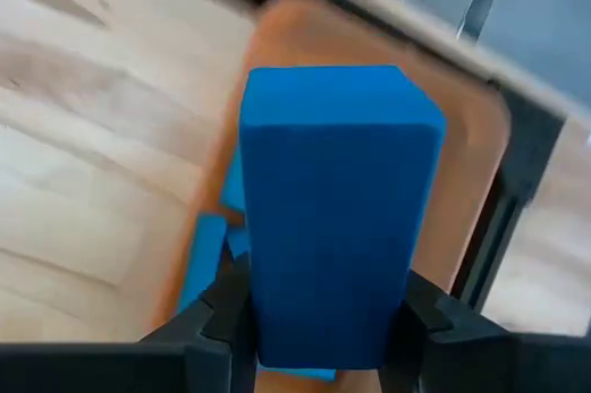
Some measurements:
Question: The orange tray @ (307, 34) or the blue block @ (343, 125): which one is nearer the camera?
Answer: the blue block

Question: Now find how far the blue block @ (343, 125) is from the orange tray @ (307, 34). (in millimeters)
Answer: approx. 122 millimeters

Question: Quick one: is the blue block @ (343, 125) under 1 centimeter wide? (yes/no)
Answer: no

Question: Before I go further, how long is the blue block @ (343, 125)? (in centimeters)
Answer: approx. 6.5 centimeters

